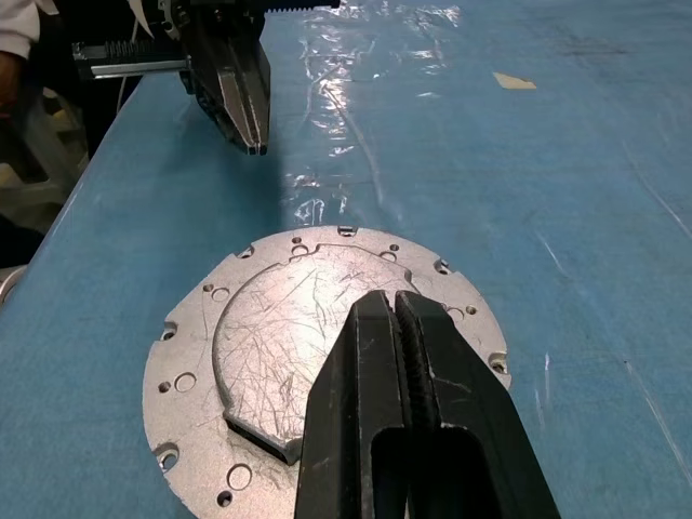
front-most of pixel x=573, y=141, pixel x=263, y=112 = pixel x=263, y=112
pixel x=372, y=16 z distance from camera = 16.2 inches
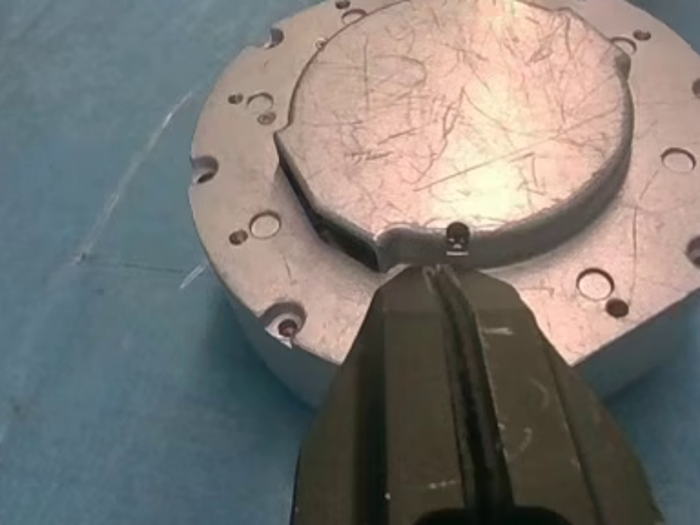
front-most of pixel x=445, y=401, pixel x=658, y=487 = pixel x=445, y=401
pixel x=401, y=232 z distance from camera = 4.3 inches
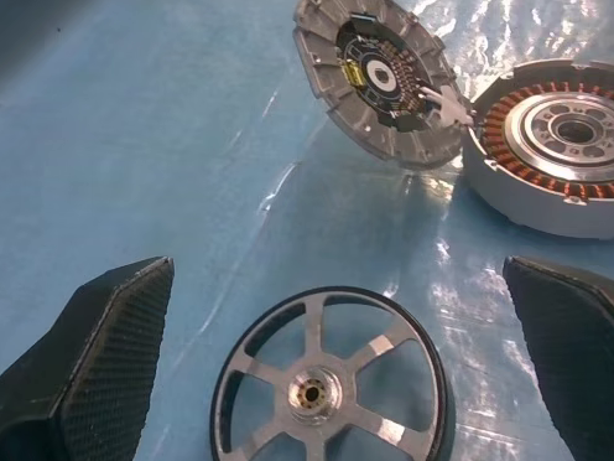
front-most of pixel x=84, y=51, pixel x=555, y=252 = pixel x=555, y=252
pixel x=113, y=355 z distance from camera = 2.7 inches
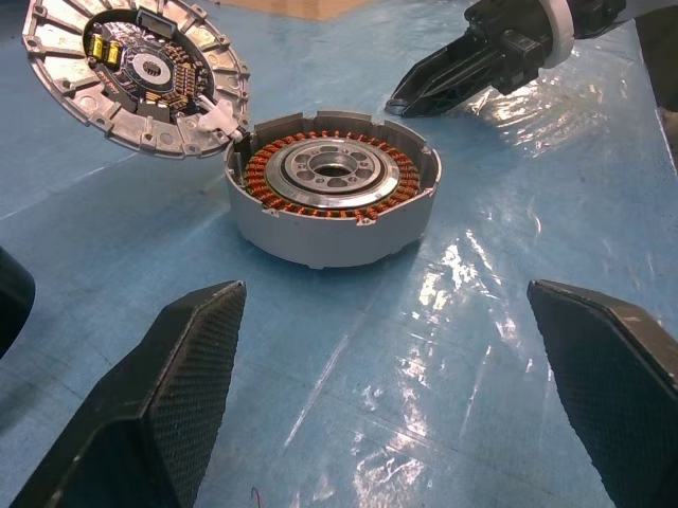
front-most of pixel x=388, y=62, pixel x=159, y=346 = pixel x=159, y=346
pixel x=536, y=177 z distance from camera = 9.9 inches
